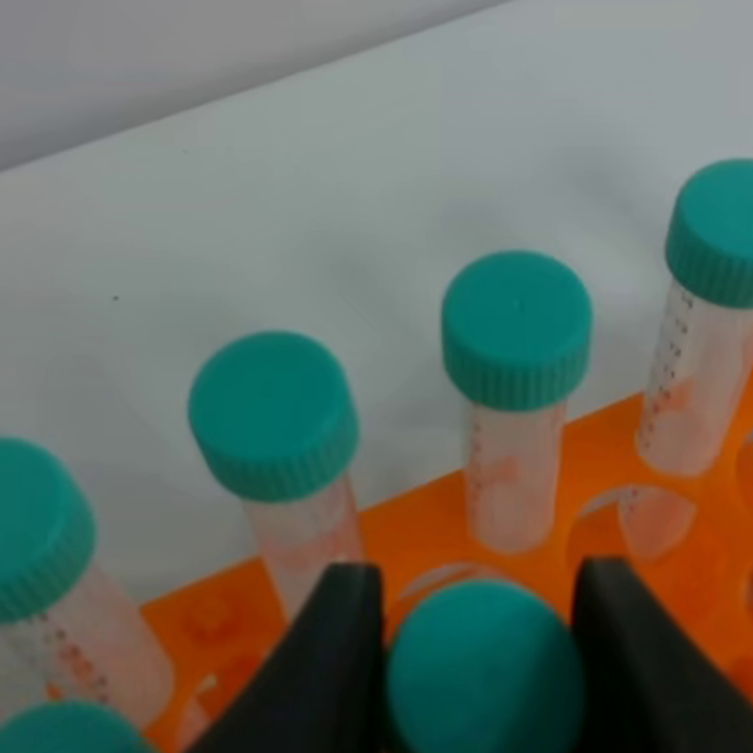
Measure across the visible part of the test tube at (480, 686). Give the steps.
Real size ≈ 1.9 cm
Edges: (384, 686), (583, 686)
Size in pixels = 583 - 384 = 199 px
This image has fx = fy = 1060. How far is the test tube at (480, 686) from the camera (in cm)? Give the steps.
Depth = focal length × real size / size in pixels = 1060 × 1.9 / 199 = 10.1 cm
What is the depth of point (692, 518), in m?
0.22
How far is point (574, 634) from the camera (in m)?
0.12
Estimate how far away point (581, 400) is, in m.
0.28
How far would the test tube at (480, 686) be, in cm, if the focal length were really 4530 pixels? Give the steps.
Depth = focal length × real size / size in pixels = 4530 × 1.9 / 199 = 43.3 cm
